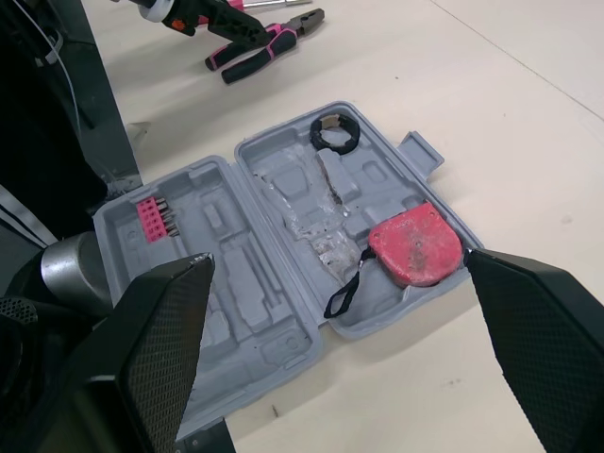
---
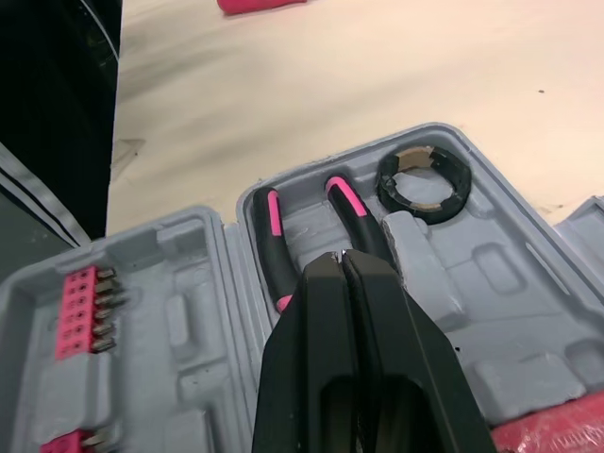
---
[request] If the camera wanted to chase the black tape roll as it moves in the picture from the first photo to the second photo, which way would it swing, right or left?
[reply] right
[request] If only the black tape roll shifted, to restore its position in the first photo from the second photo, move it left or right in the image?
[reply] left
